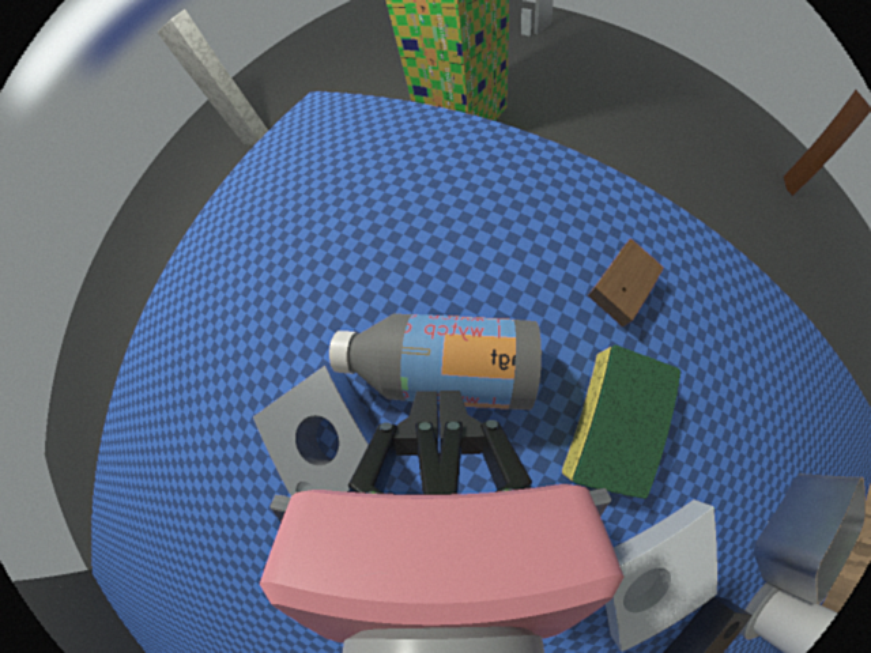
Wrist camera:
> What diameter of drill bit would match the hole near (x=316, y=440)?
Roughly 3.7 cm.
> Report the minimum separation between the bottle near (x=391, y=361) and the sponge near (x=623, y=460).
Roughly 4.4 cm.
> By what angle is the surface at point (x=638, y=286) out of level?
Roughly 0°.
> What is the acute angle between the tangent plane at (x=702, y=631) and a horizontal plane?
Roughly 90°.
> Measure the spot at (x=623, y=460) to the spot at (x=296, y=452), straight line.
Roughly 22.9 cm.
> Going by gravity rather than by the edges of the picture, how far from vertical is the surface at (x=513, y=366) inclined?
Roughly 79°.
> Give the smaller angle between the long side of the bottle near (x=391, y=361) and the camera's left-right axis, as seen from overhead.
Roughly 5°.
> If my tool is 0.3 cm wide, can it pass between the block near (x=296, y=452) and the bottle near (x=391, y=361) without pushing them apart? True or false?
True.
